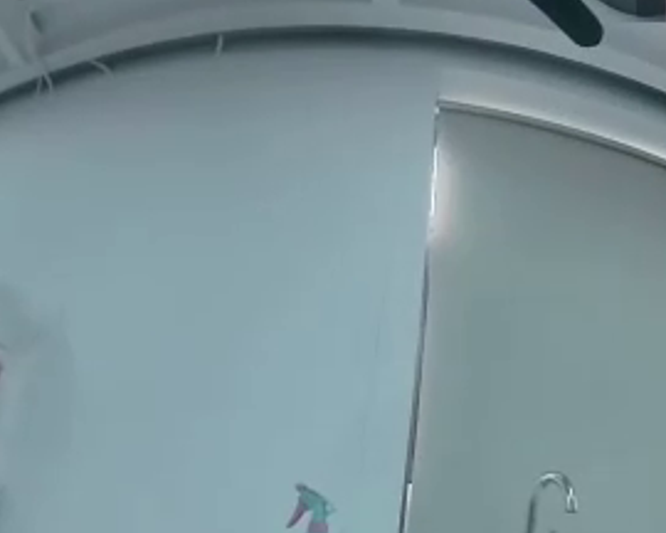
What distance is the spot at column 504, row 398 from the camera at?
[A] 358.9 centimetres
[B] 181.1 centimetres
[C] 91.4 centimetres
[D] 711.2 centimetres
C
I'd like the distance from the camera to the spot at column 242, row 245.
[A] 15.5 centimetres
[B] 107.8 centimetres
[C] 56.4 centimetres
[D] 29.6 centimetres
B
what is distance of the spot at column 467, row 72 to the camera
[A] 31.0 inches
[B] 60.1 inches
B
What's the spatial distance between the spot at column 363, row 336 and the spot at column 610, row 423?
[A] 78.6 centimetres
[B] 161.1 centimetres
A
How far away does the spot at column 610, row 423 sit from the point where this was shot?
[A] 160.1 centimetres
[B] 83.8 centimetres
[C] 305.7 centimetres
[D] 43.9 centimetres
B
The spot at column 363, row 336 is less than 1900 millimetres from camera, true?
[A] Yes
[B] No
A
